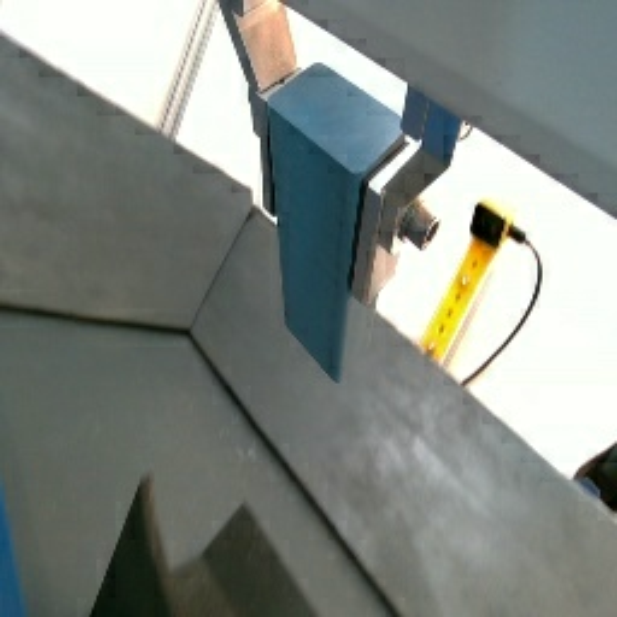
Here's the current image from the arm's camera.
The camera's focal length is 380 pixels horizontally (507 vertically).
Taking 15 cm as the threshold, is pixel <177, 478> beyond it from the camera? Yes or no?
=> yes
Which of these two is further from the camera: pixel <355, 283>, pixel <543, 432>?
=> pixel <543, 432>
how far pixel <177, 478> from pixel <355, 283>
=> Somewhere around 24.9 cm.
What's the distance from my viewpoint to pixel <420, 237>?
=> Pixel <420, 237> sits about 10.7 cm away.
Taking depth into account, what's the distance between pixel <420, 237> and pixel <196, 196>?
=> ~49.8 cm
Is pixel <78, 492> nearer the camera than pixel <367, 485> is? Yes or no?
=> yes
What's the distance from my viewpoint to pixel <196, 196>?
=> 55.5 cm.
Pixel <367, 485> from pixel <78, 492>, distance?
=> It's about 26.3 cm.
